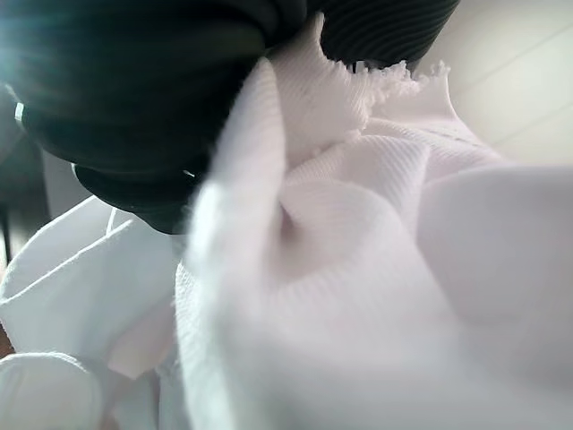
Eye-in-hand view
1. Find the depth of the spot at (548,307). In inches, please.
Looks like 2.9in.
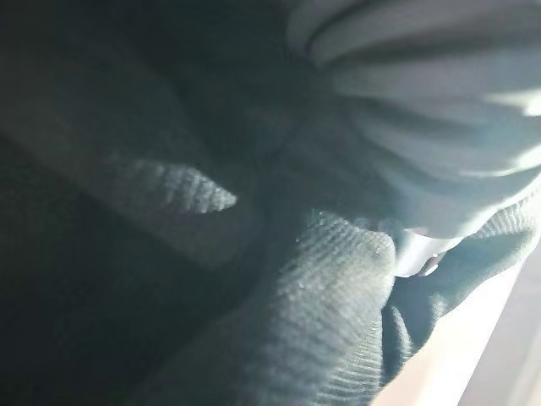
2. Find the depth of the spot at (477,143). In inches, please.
Looks like 2.4in.
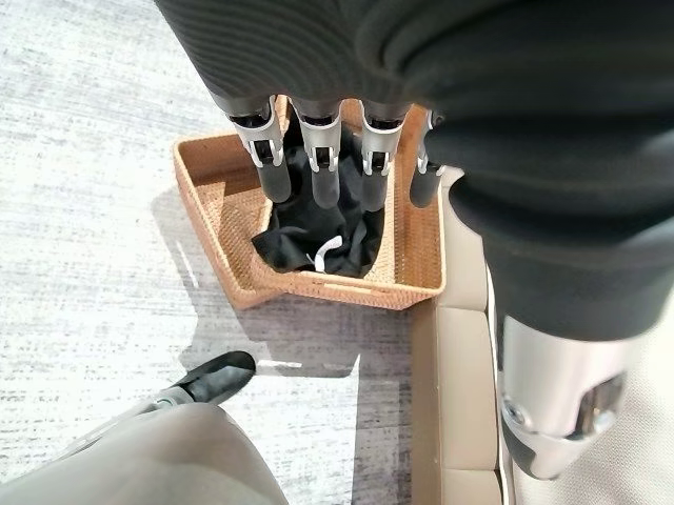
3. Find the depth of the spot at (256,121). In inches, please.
Looks like 4.7in.
